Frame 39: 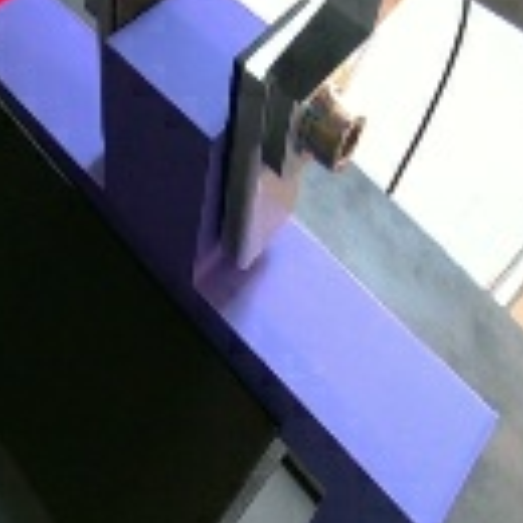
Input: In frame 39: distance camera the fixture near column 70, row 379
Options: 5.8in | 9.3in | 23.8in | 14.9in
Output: 5.8in
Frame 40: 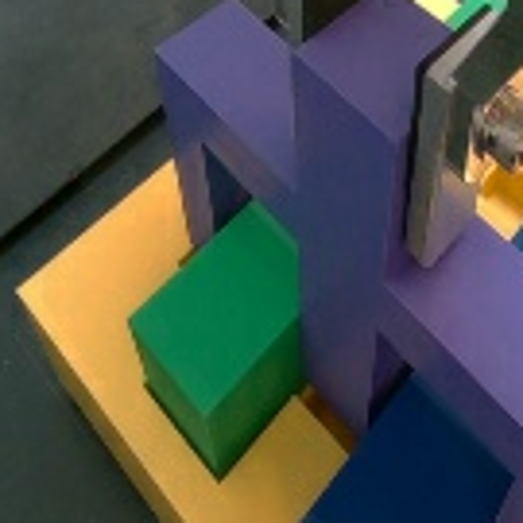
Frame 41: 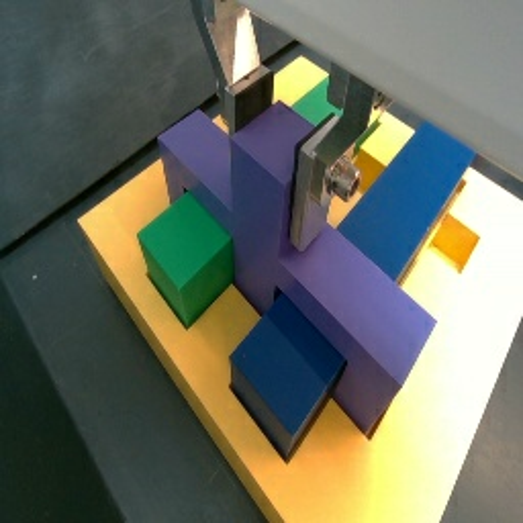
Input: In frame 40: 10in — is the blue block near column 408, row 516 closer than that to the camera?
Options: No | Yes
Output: Yes
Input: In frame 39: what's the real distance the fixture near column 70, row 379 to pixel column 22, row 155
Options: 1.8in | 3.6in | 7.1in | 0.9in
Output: 1.8in
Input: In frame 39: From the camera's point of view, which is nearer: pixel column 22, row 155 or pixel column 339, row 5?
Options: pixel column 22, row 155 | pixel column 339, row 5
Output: pixel column 339, row 5
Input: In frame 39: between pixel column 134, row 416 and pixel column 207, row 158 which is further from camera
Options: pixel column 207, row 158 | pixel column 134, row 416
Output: pixel column 134, row 416
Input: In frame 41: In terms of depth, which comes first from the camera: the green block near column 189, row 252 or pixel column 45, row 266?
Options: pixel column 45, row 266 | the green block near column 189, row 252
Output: the green block near column 189, row 252
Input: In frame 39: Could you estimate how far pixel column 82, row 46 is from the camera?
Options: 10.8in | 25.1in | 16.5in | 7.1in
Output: 7.1in
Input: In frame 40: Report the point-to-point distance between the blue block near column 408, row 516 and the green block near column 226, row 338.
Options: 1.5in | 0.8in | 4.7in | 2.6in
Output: 2.6in
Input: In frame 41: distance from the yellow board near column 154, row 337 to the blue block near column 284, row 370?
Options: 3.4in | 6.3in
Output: 3.4in
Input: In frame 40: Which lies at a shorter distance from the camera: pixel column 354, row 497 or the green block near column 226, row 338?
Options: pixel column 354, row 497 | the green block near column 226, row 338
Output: pixel column 354, row 497
